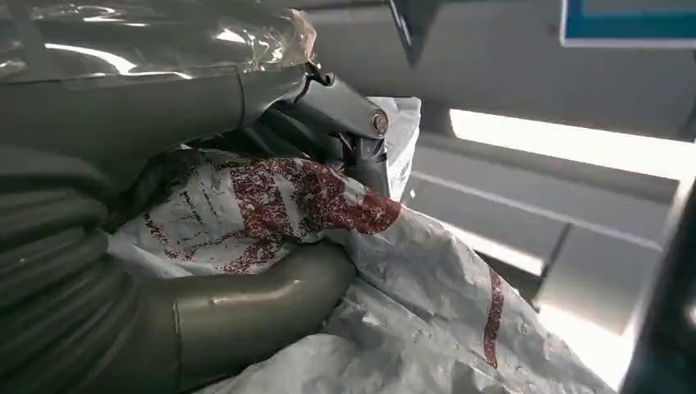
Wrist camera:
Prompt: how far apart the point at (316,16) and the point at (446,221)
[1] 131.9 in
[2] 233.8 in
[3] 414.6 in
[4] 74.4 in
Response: 4

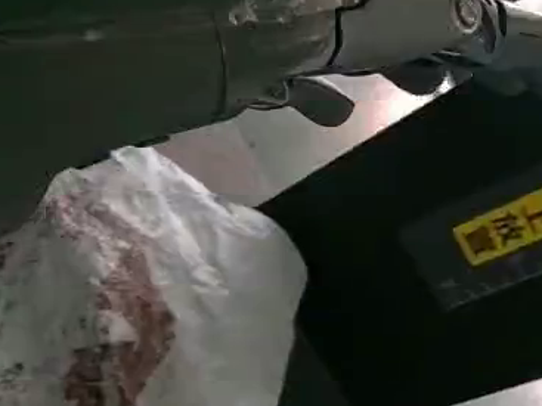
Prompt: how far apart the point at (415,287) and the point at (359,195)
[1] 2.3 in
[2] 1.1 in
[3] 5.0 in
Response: 1

